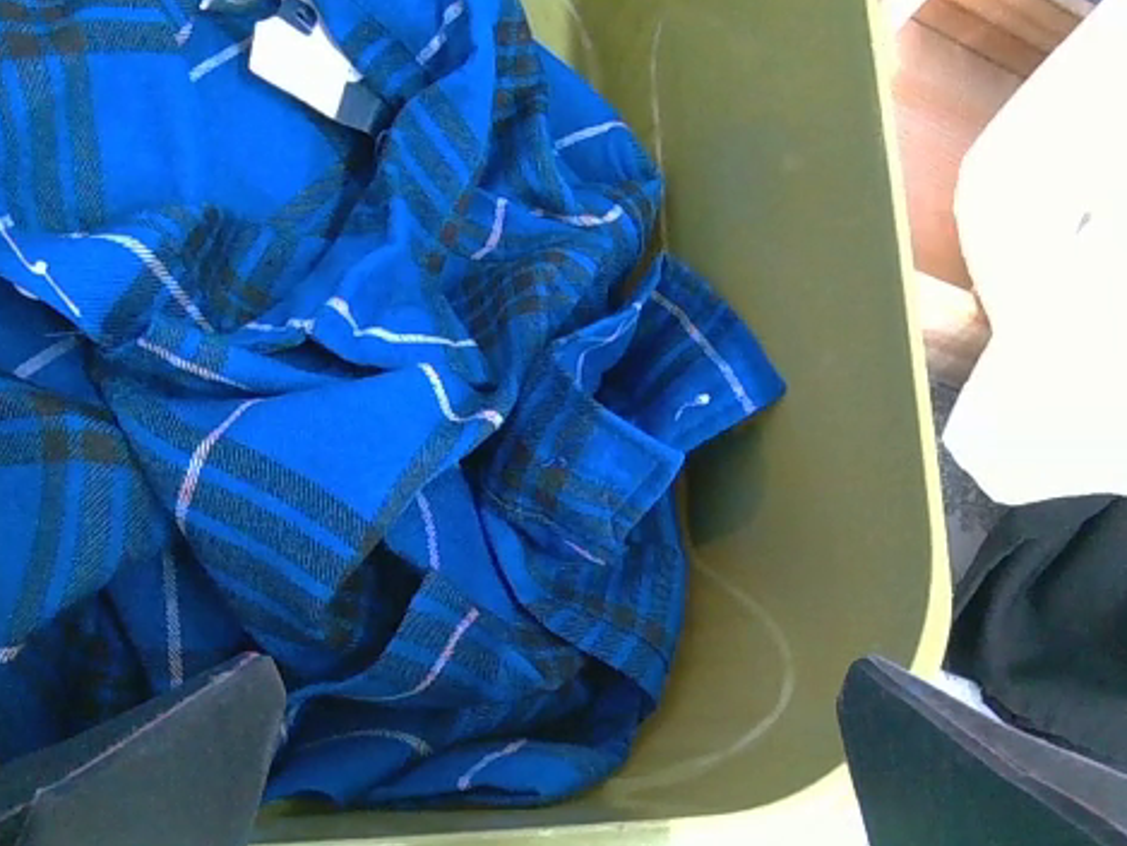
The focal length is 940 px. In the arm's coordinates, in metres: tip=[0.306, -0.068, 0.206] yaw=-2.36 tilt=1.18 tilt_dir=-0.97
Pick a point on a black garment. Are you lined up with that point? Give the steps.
Black garment: pixel (1106, 611)
Where the gripper would land, going straight down: (404, 726)
Offset right in the image ≈ 0.314 m
Offset up in the image ≈ 0.064 m
Image right, in the arm's axes = (cos(yaw), sin(yaw)) = (cos(-2.36), sin(-2.36)) = (-0.710, -0.704)
Image up, in the arm's axes = (-sin(yaw), cos(yaw)) = (0.704, -0.710)
Move = offset right * image right + offset up * image up = 0.314 * (-0.710, -0.704) + 0.064 * (0.704, -0.710) = (-0.178, -0.266) m
Goal = tip + move = (0.306, -0.068) + (-0.178, -0.266) = (0.128, -0.334) m
Distance to move = sqrt((-0.178)^2 + (-0.266)^2) = 0.320 m
Lined up (within 0.02 m)? 0.320 >= 0.02, so no
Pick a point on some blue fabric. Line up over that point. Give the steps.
Blue fabric: pixel (207, 376)
Where the gripper would land, going straight down: (404, 726)
Offset right in the image ≈ -0.055 m
Offset up in the image ≈ 0.076 m
Image right, in the arm's axes = (cos(yaw), sin(yaw)) = (cos(-2.36), sin(-2.36)) = (-0.710, -0.704)
Image up, in the arm's axes = (-sin(yaw), cos(yaw)) = (0.704, -0.710)
Move = offset right * image right + offset up * image up = -0.055 * (-0.710, -0.704) + 0.076 * (0.704, -0.710) = (0.093, -0.015) m
Goal = tip + move = (0.306, -0.068) + (0.093, -0.015) = (0.399, -0.083) m
Distance to move = sqrt(0.093^2 + (-0.015)^2) = 0.094 m
Lined up before the move (within 0.02 m)? 0.094 >= 0.02, so no
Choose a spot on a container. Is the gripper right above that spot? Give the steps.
Container: pixel (748, 75)
Where the gripper would land, going straight down: (404, 726)
Offset right in the image ≈ 0.096 m
Offset up in the image ≈ 0.212 m
Image right, in the arm's axes = (cos(yaw), sin(yaw)) = (cos(-2.36), sin(-2.36)) = (-0.710, -0.704)
Image up, in the arm's axes = (-sin(yaw), cos(yaw)) = (0.704, -0.710)
Move = offset right * image right + offset up * image up = 0.096 * (-0.710, -0.704) + 0.212 * (0.704, -0.710) = (0.081, -0.218) m
Goal = tip + move = (0.306, -0.068) + (0.081, -0.218) = (0.387, -0.286) m
Distance to move = sqrt(0.081^2 + (-0.218)^2) = 0.233 m
Lined up (within 0.02 m)? 0.233 >= 0.02, so no
